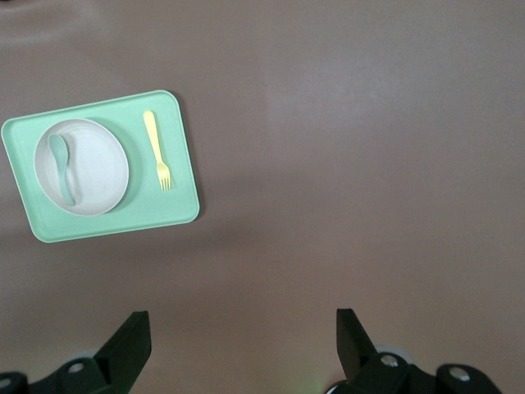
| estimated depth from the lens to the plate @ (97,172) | 65.2 cm |
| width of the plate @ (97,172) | 18.8 cm |
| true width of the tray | 26.7 cm |
